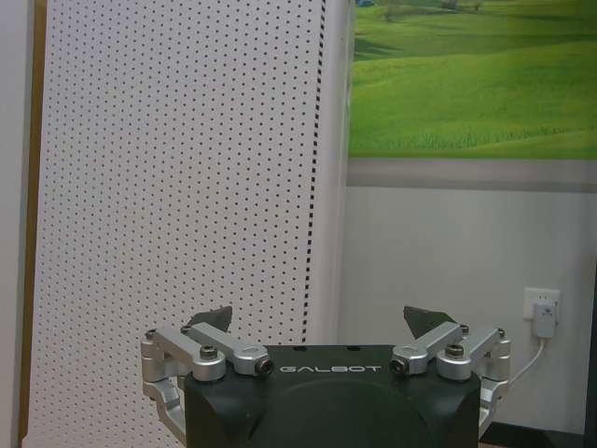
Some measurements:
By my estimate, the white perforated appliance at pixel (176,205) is 60 centimeters from the camera.
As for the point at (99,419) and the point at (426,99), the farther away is the point at (426,99).
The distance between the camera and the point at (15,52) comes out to 72 centimeters.
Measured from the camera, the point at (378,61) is 103 centimeters away.
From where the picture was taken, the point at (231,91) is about 58 centimeters away.
